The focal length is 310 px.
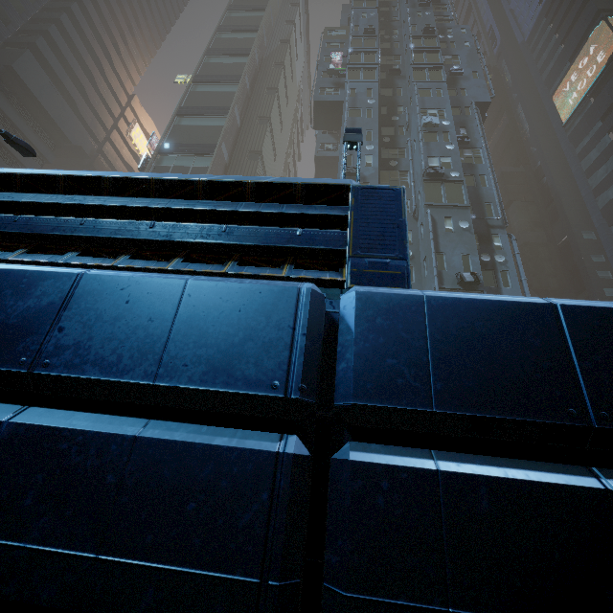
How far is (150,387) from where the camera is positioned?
1.71m

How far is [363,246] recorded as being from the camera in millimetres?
2592

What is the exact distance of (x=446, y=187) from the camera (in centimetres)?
2175

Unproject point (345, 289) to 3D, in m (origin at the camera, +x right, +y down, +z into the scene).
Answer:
(0.30, -0.13, 2.40)

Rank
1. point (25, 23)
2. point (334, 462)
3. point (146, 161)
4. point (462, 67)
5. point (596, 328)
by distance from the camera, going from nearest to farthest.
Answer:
1. point (334, 462)
2. point (596, 328)
3. point (146, 161)
4. point (462, 67)
5. point (25, 23)

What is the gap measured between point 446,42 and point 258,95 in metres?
21.9

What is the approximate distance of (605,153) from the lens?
1255 inches

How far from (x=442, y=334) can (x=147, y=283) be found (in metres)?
1.85

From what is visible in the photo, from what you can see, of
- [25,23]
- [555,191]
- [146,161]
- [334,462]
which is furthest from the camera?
[25,23]

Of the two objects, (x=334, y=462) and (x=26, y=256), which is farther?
(x=26, y=256)

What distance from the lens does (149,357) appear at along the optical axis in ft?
5.80

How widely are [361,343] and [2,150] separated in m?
49.3

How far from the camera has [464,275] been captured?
17.8m

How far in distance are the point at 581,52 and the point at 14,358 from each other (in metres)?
57.2

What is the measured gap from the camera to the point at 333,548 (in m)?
1.37

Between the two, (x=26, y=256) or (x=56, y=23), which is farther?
(x=56, y=23)

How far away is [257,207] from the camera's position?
2910 millimetres

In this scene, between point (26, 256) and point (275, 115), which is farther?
point (275, 115)

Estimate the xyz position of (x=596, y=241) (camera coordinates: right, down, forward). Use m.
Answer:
(29.38, -6.56, 31.08)

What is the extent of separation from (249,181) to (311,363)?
82.2 inches

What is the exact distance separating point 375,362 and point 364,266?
1.03m

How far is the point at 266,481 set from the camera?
1454 mm

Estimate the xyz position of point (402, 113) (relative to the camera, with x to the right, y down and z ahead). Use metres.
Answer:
(8.87, -17.78, 28.23)
